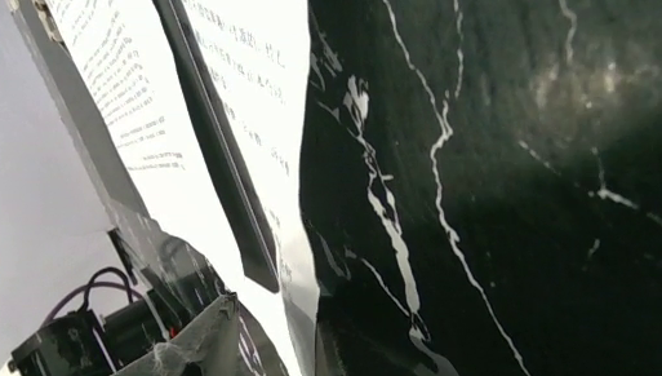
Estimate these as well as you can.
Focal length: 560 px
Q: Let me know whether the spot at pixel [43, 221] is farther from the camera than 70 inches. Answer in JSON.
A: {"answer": false}
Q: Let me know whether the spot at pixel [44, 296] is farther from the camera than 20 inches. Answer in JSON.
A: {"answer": true}
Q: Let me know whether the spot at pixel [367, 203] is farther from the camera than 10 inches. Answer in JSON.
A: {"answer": false}
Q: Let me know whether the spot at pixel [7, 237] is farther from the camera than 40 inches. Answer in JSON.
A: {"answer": false}
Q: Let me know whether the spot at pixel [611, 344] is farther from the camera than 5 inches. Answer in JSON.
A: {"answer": false}
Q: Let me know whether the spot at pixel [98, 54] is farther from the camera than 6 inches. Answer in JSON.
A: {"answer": true}
